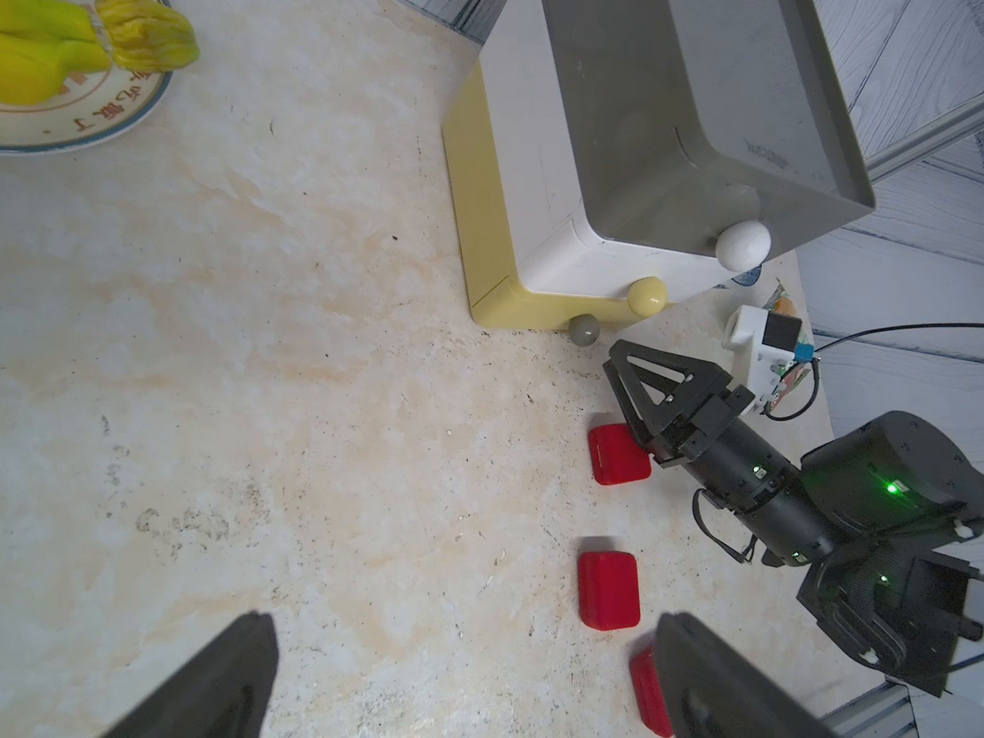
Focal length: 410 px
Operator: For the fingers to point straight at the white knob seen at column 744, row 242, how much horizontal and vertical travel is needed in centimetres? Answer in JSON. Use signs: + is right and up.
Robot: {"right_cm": 16.9, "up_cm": 5.3}
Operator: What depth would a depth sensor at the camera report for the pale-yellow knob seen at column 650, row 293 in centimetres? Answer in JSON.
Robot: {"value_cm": 30.8}
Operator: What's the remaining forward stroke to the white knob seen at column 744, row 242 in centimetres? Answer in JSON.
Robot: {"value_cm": 18.9}
